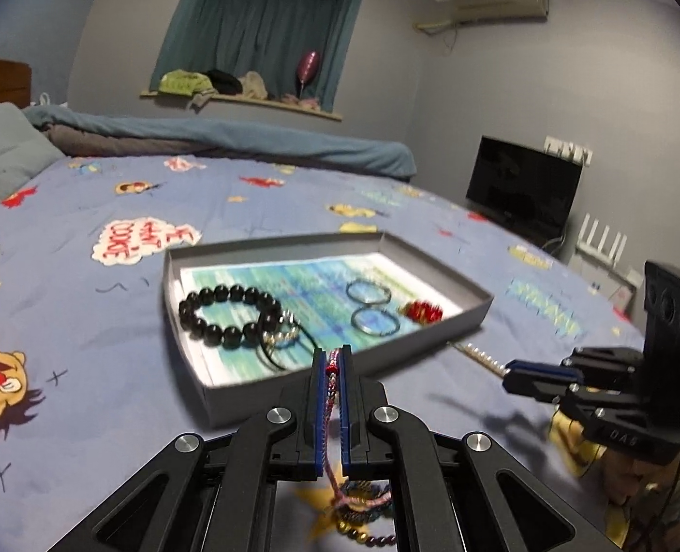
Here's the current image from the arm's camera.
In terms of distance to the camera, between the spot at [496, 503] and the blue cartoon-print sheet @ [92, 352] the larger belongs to the blue cartoon-print sheet @ [92, 352].
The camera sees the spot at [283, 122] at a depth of 2076 mm.
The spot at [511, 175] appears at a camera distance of 1430 mm.
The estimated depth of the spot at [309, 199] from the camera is 663 mm.
